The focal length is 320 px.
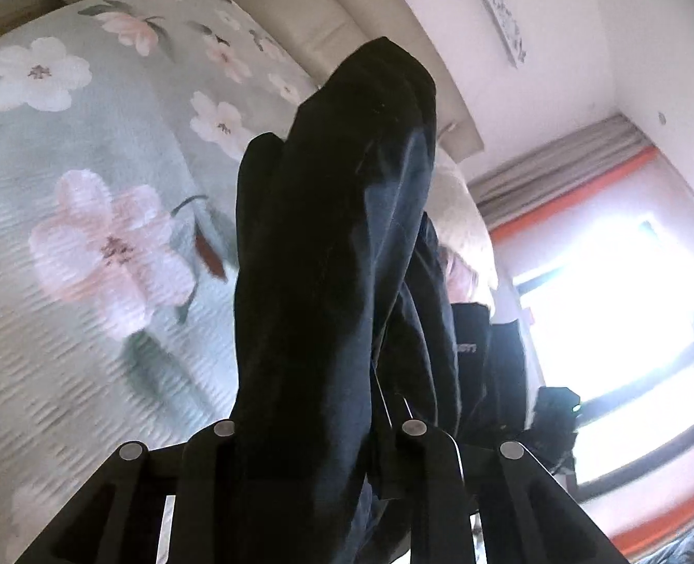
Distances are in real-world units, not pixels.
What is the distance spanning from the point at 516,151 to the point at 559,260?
0.88 m

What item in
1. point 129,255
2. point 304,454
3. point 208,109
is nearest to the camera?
point 304,454

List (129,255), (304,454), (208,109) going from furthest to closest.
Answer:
(208,109) → (129,255) → (304,454)

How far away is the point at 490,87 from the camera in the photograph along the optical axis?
163.0cm

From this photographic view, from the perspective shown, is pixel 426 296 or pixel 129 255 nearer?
pixel 426 296

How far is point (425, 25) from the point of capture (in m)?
1.27

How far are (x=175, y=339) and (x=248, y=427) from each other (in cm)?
29.6

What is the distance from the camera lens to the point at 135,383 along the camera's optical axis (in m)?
0.25

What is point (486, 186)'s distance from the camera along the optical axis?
2268mm

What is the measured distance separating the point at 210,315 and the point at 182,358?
0.08 metres

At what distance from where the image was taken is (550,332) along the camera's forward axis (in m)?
1.90

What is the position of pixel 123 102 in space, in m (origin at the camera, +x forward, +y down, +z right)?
(0.351, -0.283, -0.341)

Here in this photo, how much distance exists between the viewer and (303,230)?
0.293 feet

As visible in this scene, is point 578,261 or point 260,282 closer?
point 260,282

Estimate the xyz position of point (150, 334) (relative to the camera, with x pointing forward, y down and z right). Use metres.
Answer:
(0.292, 0.057, -0.208)

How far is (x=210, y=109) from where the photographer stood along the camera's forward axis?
550mm

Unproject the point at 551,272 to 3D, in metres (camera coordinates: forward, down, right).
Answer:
(1.963, -0.066, 1.460)

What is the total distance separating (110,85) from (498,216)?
2.35 metres

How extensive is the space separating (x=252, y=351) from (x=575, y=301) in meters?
2.42

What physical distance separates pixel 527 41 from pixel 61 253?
7.651 ft

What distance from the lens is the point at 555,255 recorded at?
76.59 inches

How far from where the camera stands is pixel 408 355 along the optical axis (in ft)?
0.43

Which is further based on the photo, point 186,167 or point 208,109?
point 208,109
